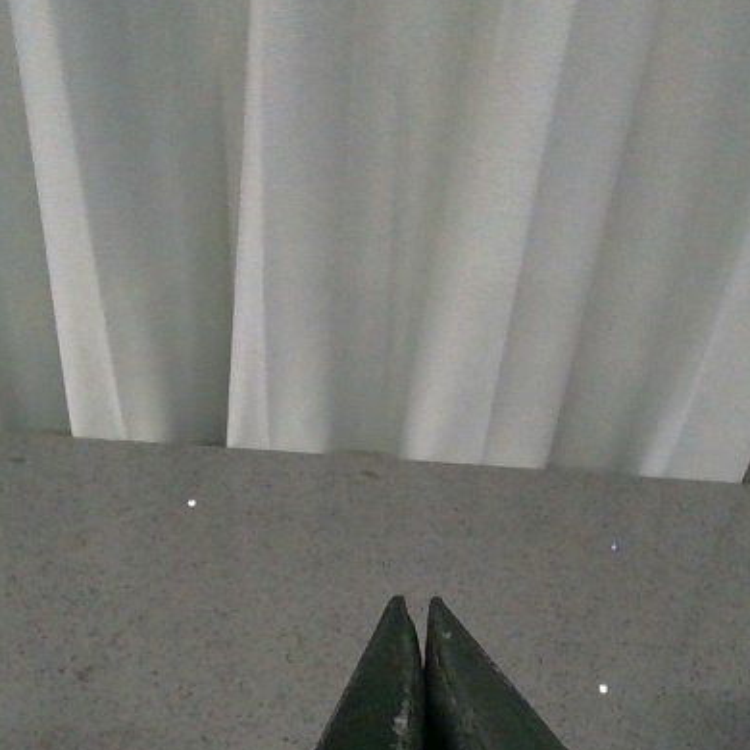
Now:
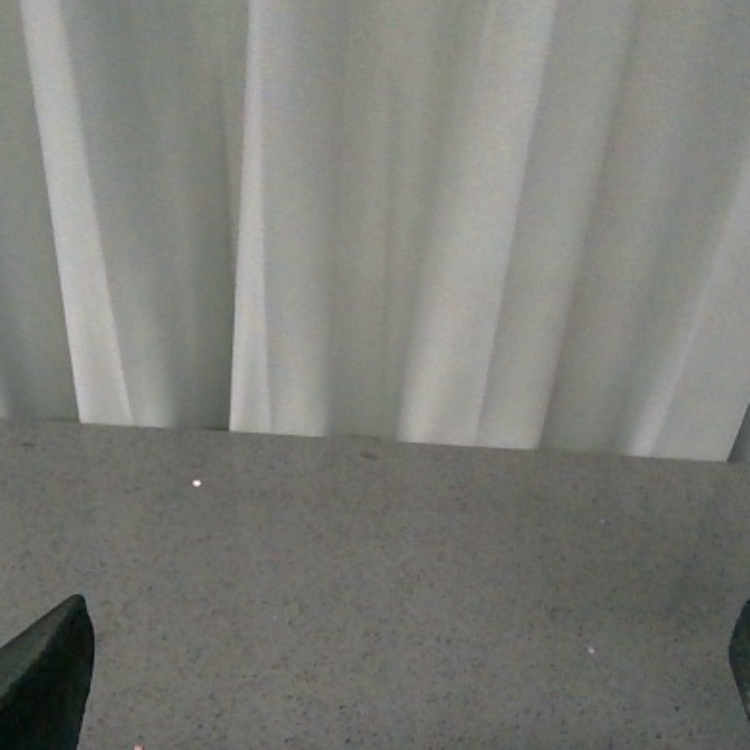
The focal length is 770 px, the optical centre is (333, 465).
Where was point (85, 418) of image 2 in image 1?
[77, 431]
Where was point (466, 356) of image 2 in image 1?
[473, 373]
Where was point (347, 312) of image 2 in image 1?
[349, 325]
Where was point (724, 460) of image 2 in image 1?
[738, 481]
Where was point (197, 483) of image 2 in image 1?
[191, 503]
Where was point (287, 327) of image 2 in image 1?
[287, 341]
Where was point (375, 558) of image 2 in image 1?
[377, 586]
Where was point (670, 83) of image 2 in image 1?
[690, 91]
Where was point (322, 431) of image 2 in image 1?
[322, 447]
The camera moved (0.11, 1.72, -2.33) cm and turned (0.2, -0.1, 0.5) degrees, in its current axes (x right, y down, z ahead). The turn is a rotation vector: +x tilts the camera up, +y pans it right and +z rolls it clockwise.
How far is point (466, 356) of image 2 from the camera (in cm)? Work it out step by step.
Match in image 1: (473, 373)
Lens distortion: small
Corrected for the turn = (473, 373) rotated by (-0.2, 0.1, -0.5) degrees = (474, 374)
Parallax in y = 374 - 356 = 18 px
Pixels from centre = 374 - 465 = -91 px
Depth = (focal length * move down - pixels from centre * move ahead) / parallax = (770 * 1.72 - (-91) * (-2.33)) / 18 = (1324.4 - 212.03) / 18 = 1112.37 / 18 = 61.8 cm
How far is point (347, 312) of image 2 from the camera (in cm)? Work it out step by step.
Match in image 1: (349, 325)
Lens distortion: small
Corrected for the turn = (349, 325) rotated by (-0.2, 0.1, -0.5) degrees = (349, 328)
Parallax in y = 328 - 312 = 16 px
Pixels from centre = 328 - 465 = -137 px
Depth = (focal length * move down - pixels from centre * move ahead) / parallax = (770 * 1.72 - (-137) * (-2.33)) / 16 = (1324.4 - 319.21) / 16 = 1005.19 / 16 = 62.8 cm
